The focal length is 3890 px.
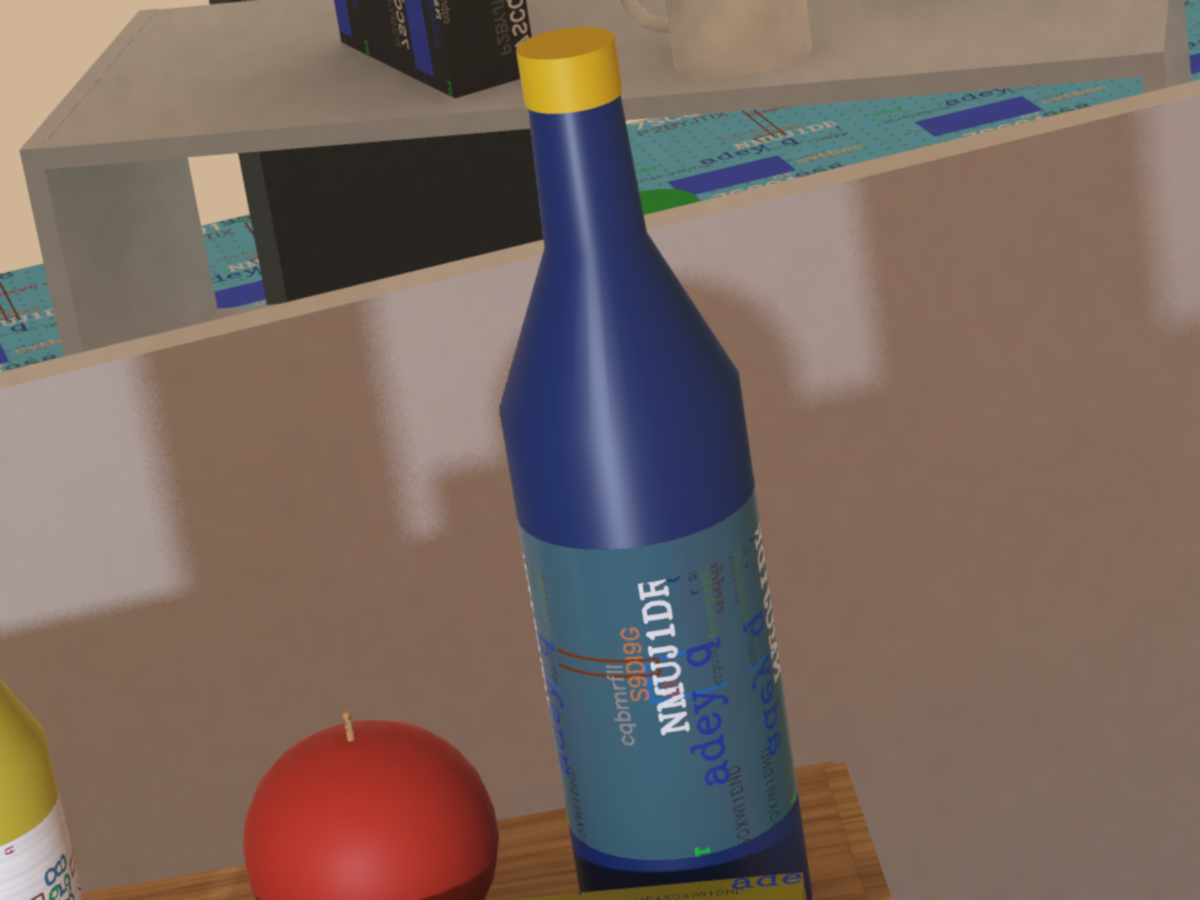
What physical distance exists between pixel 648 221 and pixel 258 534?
0.227 meters

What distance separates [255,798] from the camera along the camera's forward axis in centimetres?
126.7

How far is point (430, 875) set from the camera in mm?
1243

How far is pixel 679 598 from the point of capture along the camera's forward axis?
1201mm

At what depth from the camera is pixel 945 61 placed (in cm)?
240.6

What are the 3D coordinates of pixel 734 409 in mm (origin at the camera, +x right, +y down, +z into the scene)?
(42, -13, 1201)

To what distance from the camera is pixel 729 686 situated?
48.01 inches

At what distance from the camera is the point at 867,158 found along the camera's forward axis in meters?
5.767

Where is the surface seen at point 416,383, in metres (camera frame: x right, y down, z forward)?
(-0.083, -0.030, 1.750)

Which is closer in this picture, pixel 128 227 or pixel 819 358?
pixel 819 358

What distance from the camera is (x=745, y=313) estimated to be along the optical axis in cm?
178.6

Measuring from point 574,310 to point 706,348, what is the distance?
0.146 ft

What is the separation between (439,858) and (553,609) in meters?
0.093

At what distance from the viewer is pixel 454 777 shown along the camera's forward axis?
1.258 m

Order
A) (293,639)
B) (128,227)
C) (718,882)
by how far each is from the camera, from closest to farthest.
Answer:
(718,882) < (293,639) < (128,227)

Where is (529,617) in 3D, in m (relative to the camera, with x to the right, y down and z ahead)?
(-0.033, 0.078, 1.807)

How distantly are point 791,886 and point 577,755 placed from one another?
81 mm

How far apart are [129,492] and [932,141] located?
4.157 m

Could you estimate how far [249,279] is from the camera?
18.612 ft

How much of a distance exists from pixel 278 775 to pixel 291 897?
0.041m

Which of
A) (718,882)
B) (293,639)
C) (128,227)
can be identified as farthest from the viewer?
(128,227)

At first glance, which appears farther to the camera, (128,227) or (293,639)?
(128,227)

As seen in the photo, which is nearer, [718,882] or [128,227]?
[718,882]
